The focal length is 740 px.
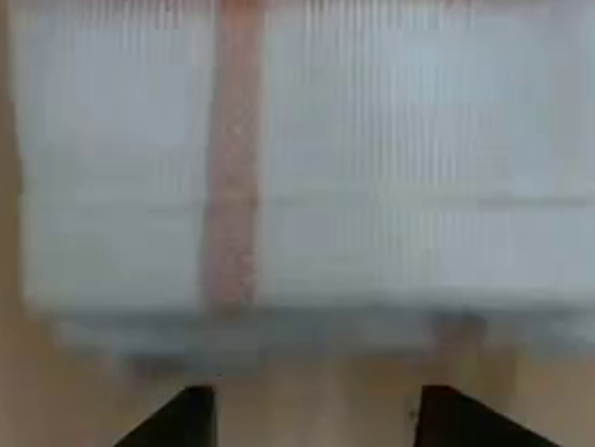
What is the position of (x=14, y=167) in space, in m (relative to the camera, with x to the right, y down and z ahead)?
(-0.047, -0.009, 0.120)

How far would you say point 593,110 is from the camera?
96mm

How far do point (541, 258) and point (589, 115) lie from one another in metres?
0.019

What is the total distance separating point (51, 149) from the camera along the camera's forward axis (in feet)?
0.309

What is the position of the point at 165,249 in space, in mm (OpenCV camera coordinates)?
(-17, 3, 93)

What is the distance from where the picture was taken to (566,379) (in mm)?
130

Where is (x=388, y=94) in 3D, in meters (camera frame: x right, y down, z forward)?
(0.011, -0.016, 0.095)

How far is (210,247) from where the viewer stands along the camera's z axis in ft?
0.307

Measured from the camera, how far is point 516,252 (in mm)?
94

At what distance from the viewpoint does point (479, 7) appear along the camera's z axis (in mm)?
97

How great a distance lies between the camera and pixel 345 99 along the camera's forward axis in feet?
0.313

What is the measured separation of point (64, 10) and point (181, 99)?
0.019m

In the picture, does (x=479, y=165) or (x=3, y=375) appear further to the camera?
(x=3, y=375)

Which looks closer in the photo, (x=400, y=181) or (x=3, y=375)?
(x=400, y=181)

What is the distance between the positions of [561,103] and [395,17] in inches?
0.93

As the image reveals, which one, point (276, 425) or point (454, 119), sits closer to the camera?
point (454, 119)

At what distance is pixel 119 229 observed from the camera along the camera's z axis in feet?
0.307

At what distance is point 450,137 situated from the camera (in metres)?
0.095

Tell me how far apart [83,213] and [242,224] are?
0.020 metres

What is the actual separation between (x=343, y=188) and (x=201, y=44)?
25 mm
